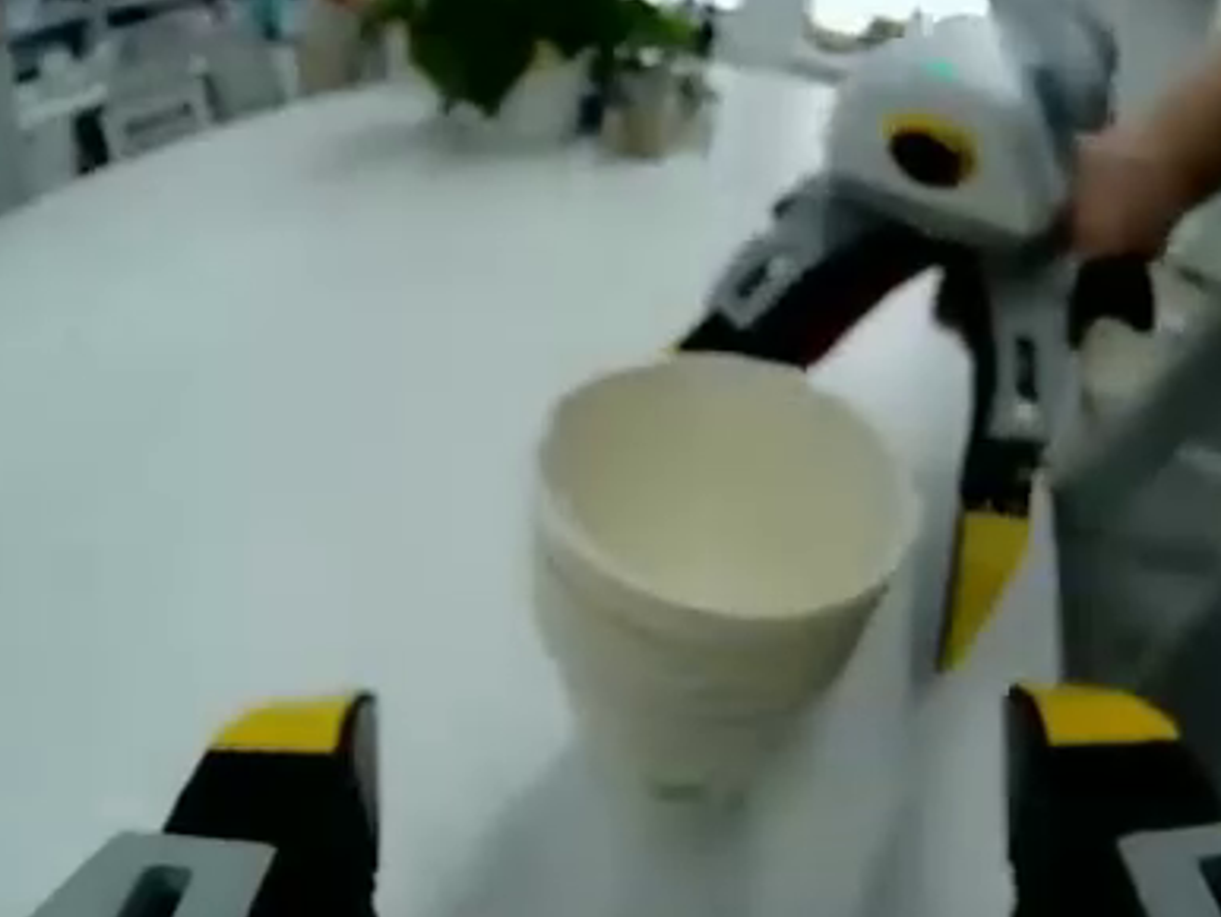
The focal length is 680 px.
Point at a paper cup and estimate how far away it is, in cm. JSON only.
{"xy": [725, 516], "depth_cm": 14.8}
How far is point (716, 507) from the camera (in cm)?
14.9
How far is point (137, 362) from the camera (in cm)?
31.9
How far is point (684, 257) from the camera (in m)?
0.505
